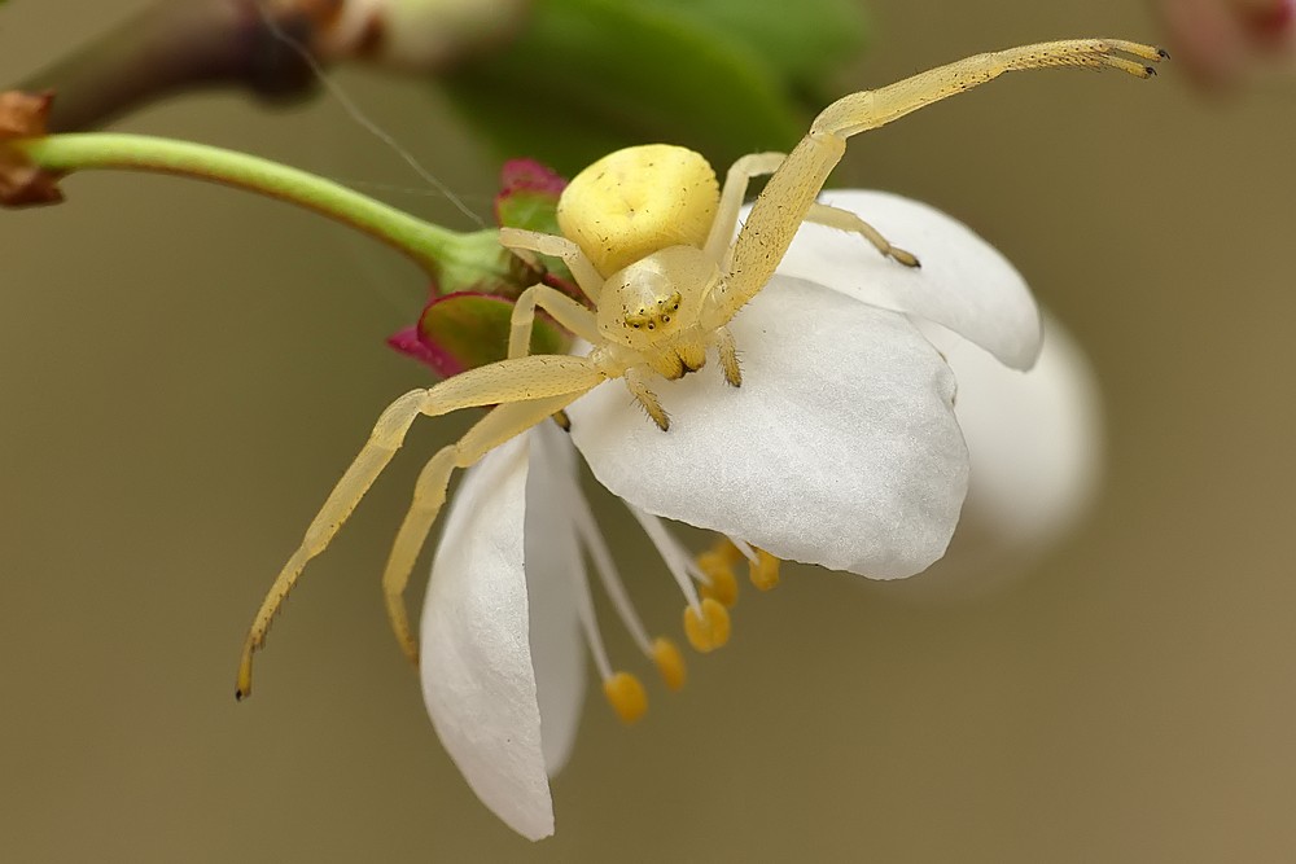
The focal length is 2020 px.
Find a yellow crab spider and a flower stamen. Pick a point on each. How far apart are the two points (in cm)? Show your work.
Yellow crab spider: at (646, 292), depth ≈ 3.9 cm
Flower stamen: at (617, 588), depth ≈ 4.8 cm
Difference across the image ≈ 0.6 cm
Depth difference = 4.8 - 3.9 = 0.9 cm
Straight-line distance = sqrt(difference across the image^2 + depth difference^2) = sqrt(0.6^2 + 0.9^2) = 1.1 cm
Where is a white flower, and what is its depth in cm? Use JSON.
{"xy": [722, 472], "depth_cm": 3.7}
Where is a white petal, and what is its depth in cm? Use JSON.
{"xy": [486, 645], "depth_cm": 3.9}
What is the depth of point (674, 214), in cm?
4.0
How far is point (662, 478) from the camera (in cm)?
3.8
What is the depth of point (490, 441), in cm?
4.0
